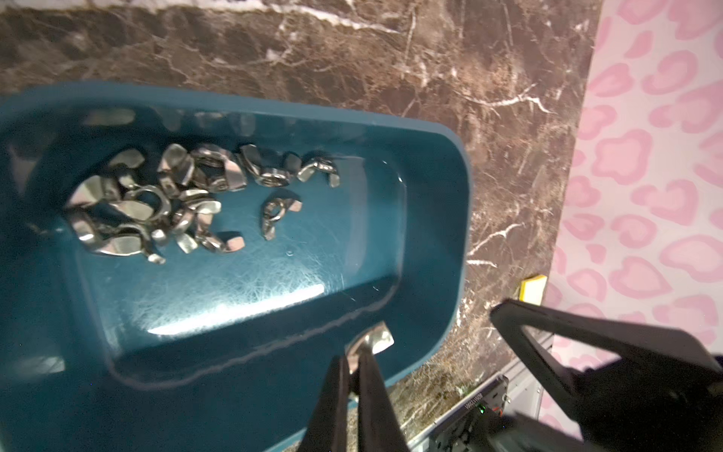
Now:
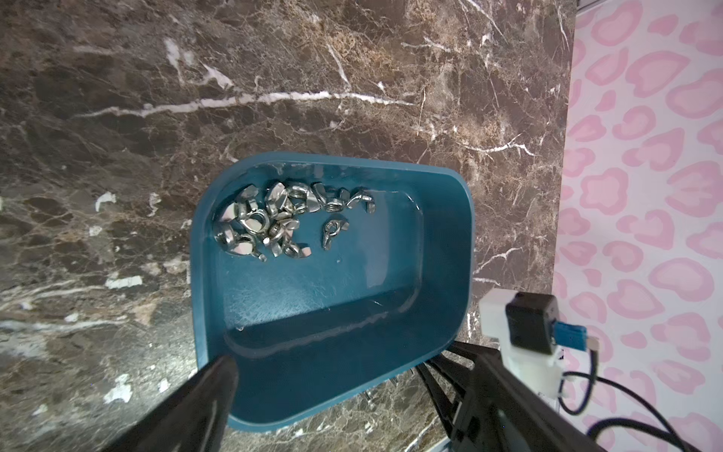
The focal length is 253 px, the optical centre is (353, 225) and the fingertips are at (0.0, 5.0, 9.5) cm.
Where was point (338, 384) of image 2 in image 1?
[291, 414]
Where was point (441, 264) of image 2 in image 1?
[428, 248]
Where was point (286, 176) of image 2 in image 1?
[187, 132]
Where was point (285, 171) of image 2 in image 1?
[186, 125]
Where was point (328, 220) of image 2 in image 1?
[269, 199]
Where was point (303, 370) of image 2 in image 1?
[237, 398]
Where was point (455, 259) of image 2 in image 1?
[446, 242]
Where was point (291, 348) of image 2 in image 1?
[223, 368]
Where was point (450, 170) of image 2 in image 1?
[444, 128]
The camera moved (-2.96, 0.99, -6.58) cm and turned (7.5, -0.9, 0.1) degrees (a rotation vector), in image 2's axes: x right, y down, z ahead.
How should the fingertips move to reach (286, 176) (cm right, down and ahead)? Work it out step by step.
Match in image 1: (187, 132)
Lens distortion: small
Corrected for the turn = (187, 132) rotated by (-7.5, 0.9, -0.1) degrees = (199, 169)
Disparity in x = 199 - 286 = -87 px
Pixels from centre = 199 - 353 = -154 px
Depth = (focal length × move right - pixels from centre × move ahead) / disparity = (253 × (-2.96) - (-154) × (-6.58)) / (-87) = (-748.88 - 1013.32) / (-87) = -1762.2 / (-87) = 20.3 cm
Right of the camera ≈ -5.3 cm
Down from the camera ≈ -3.7 cm
From the fingertips = (right, down, depth) - fingertips = (-5.3, -3.7, 20.3) - (0.0, 5.0, 9.5) = (-5.3, -8.7, 10.8) cm
Between the fingers? no
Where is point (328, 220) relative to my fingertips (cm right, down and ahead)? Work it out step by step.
Match in image 1: (269, 199)
Lens distortion: small
Corrected for the turn = (269, 199) rotated by (-7.5, 0.9, -0.1) degrees = (274, 232)
Disparity in x = 274 - 328 = -54 px
Pixels from centre = 274 - 353 = -79 px
Depth = (focal length × move right - pixels from centre × move ahead) / disparity = (253 × (-2.96) - (-79) × (-6.58)) / (-54) = (-748.88 - 519.82) / (-54) = -1268.7 / (-54) = 23.5 cm
Right of the camera = (x - centre x) × depth / focal length = (328 - 353) × 23.5 / 253 = -2.3 cm
Down from the camera = (y - centre y) × depth / focal length = (220 - 225) × 23.5 / 253 = -0.5 cm
From the fingertips = (right, down, depth) - fingertips = (-2.3, -0.5, 23.5) - (0.0, 5.0, 9.5) = (-2.3, -5.5, 14.0) cm
Between the fingers? no
